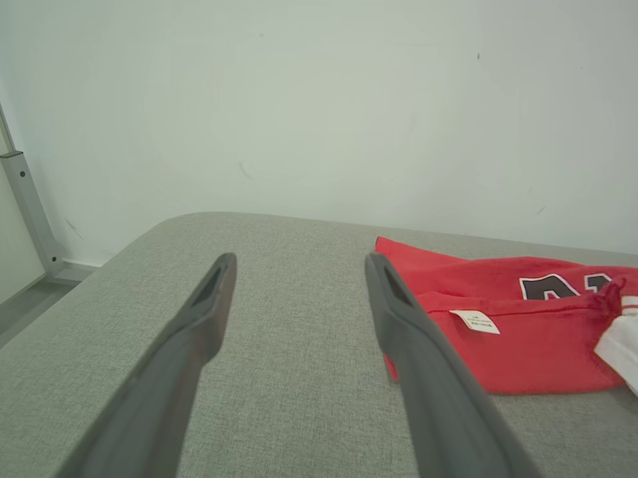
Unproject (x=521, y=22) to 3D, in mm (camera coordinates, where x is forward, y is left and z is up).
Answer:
(469, -295, 317)

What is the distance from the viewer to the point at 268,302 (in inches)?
11.47

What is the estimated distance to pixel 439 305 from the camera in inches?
10.43

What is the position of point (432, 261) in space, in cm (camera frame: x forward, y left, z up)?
(33.3, -11.2, -2.2)

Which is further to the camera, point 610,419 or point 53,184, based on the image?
point 53,184

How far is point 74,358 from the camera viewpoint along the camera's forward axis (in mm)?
239

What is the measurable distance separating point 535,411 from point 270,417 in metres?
0.171

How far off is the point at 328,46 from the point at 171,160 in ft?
1.186

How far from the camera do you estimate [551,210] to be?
0.591 metres

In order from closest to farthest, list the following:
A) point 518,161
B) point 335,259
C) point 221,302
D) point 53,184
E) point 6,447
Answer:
point 221,302 < point 6,447 < point 335,259 < point 518,161 < point 53,184

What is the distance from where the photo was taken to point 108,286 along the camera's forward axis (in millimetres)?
317

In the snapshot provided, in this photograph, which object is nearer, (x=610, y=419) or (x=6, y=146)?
(x=610, y=419)

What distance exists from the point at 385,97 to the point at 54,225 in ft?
2.586

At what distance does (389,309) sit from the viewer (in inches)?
3.23

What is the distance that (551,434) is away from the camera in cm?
20.6

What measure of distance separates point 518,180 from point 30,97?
939 mm

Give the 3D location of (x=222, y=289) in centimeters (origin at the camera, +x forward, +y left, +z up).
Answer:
(9.0, 2.7, -1.4)

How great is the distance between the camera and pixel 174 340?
0.071m

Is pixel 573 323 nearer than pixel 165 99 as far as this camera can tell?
Yes

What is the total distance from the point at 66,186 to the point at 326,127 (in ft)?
1.918

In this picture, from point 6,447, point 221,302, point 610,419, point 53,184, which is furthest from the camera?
point 53,184

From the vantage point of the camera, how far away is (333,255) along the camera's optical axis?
367mm

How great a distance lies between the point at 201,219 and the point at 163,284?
0.171m
